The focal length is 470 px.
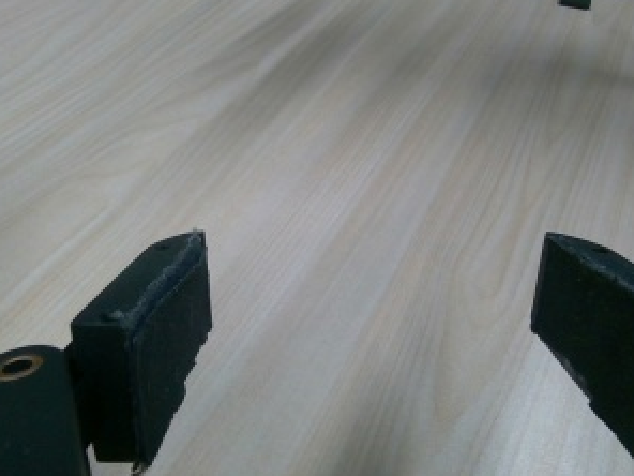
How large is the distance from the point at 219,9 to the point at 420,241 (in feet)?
0.740

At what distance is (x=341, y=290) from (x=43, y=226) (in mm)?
129

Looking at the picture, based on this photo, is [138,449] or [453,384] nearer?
[138,449]

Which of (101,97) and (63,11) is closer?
(101,97)

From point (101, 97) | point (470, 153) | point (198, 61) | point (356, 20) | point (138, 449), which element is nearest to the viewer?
point (138, 449)

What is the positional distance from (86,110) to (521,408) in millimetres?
245

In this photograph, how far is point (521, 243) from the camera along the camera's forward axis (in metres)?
0.193

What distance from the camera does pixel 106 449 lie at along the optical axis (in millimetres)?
70

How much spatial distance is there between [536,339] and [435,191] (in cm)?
7.7

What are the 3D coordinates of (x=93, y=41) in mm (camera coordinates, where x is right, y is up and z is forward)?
(-138, 121, 289)

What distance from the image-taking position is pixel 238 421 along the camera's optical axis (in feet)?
0.492

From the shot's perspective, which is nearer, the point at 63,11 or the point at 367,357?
the point at 367,357

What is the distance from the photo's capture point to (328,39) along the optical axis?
29.1 centimetres

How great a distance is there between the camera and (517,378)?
157 millimetres

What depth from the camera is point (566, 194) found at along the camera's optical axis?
21.0cm

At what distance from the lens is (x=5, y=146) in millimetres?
230

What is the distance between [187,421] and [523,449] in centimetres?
10.7

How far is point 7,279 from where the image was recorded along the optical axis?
183mm

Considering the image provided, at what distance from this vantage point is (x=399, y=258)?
0.617 feet

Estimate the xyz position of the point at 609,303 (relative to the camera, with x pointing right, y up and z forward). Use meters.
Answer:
(0.049, -0.011, 0.076)

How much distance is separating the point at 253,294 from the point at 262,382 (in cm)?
3.5

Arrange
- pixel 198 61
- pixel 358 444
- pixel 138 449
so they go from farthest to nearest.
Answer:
pixel 198 61, pixel 358 444, pixel 138 449

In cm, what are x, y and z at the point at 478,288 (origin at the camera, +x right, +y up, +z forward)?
(6.3, -2.0, 17.9)
